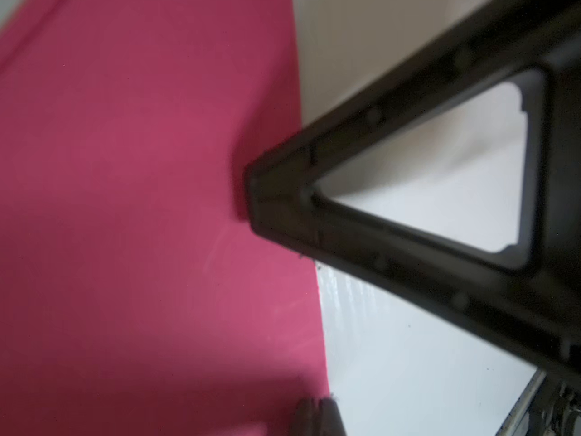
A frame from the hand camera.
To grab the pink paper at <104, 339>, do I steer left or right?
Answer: left
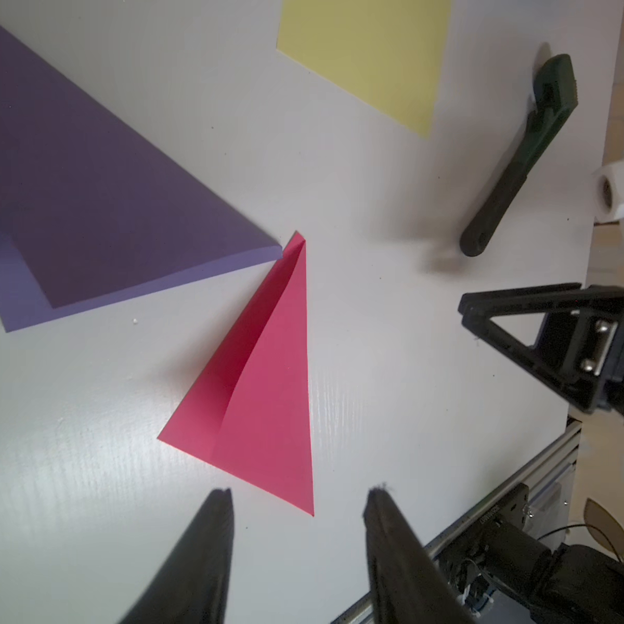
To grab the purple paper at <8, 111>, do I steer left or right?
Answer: left
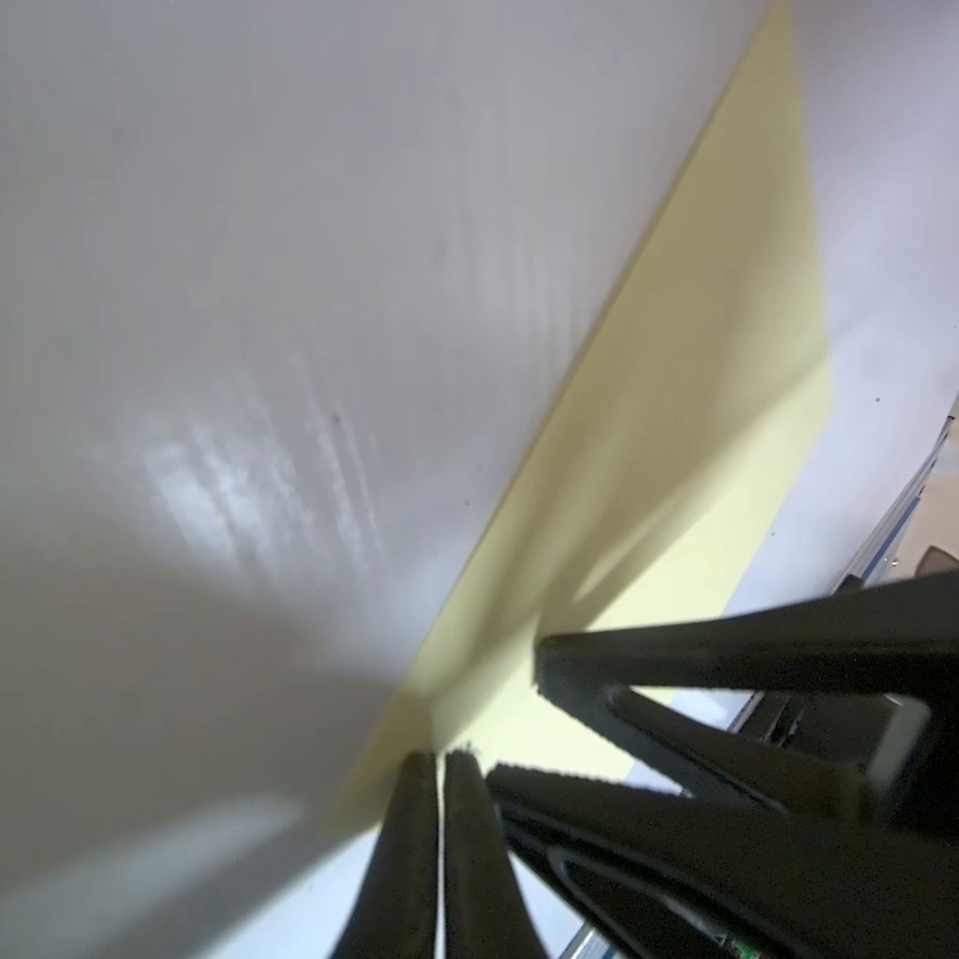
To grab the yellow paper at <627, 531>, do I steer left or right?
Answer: right
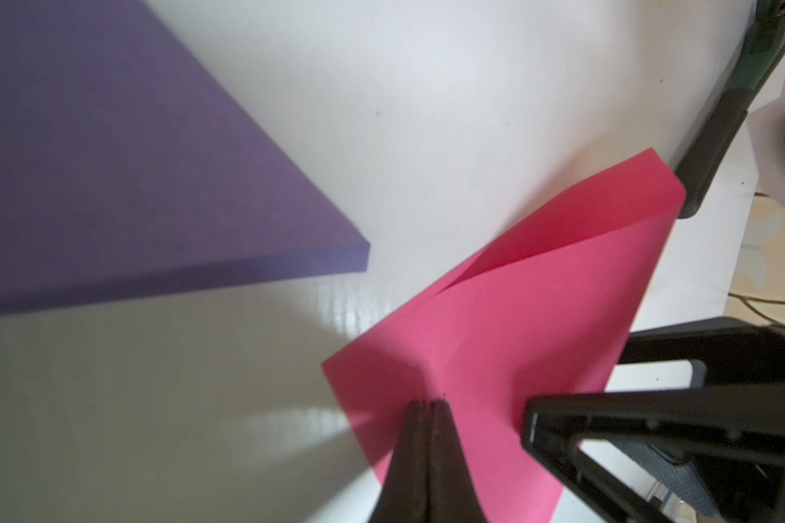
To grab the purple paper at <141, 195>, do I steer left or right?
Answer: left
